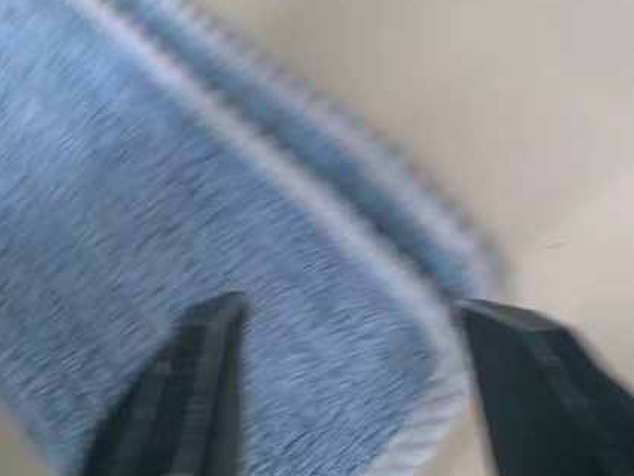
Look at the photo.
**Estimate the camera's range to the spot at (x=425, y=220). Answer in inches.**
about 6.0 inches

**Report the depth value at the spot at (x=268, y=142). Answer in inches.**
about 6.4 inches

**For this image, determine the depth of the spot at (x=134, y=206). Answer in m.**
about 0.159 metres

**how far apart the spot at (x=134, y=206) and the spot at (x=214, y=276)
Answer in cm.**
about 3.0 centimetres

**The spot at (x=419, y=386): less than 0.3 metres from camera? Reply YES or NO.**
YES

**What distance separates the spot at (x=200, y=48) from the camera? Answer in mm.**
about 176 millimetres

